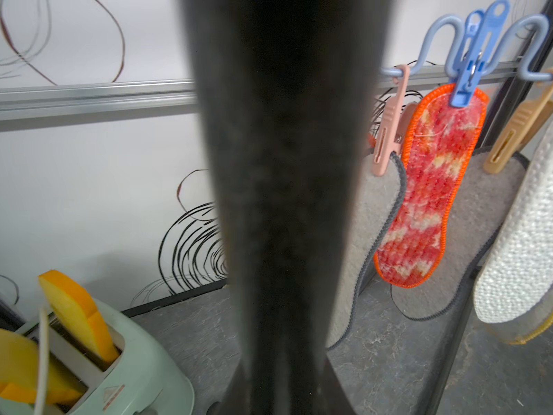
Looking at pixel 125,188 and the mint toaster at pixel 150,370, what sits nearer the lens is the mint toaster at pixel 150,370.
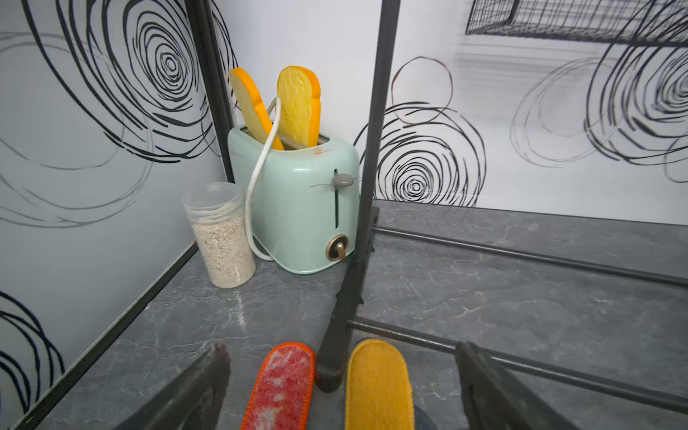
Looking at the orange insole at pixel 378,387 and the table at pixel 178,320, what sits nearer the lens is the orange insole.
